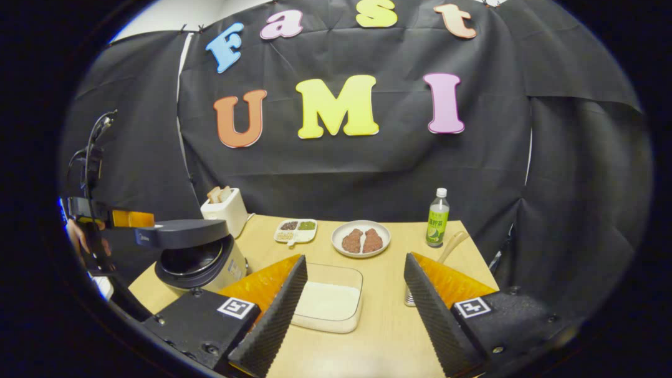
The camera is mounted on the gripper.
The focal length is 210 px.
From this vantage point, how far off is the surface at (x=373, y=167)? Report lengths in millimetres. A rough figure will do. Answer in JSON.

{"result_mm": 857}

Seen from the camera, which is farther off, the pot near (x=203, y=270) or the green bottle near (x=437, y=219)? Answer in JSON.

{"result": "green bottle"}

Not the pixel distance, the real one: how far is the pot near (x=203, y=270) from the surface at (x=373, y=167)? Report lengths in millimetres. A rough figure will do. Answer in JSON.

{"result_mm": 760}

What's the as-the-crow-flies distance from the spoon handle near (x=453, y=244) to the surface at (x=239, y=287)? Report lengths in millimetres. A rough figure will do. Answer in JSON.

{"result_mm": 409}

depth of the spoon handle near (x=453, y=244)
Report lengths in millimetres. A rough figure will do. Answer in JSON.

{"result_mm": 358}

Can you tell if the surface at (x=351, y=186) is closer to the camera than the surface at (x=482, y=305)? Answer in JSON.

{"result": false}

